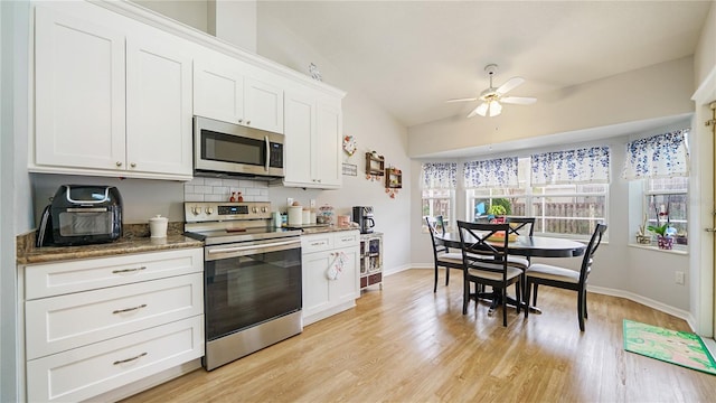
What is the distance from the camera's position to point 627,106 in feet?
10.00

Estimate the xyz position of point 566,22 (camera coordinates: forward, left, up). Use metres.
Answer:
(2.56, -1.95, 1.67)

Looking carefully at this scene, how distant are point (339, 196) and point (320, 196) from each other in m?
0.35

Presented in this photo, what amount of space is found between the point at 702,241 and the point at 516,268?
60.1 inches

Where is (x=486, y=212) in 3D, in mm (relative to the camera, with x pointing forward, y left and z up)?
(4789, -2243, -186)

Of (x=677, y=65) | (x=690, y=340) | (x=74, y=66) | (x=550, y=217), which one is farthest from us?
(x=550, y=217)

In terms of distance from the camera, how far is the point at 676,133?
3012 mm

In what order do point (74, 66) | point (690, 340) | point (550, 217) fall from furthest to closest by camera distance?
1. point (550, 217)
2. point (690, 340)
3. point (74, 66)

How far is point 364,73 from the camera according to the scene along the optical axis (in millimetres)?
3834

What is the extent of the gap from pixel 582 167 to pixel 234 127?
4.46 meters

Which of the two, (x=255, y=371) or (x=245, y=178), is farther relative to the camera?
(x=245, y=178)

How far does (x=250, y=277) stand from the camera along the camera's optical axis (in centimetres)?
215

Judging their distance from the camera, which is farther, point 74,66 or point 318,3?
point 318,3

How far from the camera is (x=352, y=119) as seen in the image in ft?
13.4

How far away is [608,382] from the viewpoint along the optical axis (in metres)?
1.81

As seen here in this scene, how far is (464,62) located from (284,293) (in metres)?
3.27

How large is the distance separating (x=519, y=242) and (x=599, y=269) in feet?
6.02

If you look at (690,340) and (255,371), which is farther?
(690,340)

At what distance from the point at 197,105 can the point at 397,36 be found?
2.25 meters

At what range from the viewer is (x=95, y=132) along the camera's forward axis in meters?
1.78

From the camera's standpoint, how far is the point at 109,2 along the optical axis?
1.78 meters

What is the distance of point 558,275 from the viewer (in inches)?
104

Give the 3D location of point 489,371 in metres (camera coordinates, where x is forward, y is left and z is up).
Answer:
(1.95, -0.94, -1.21)
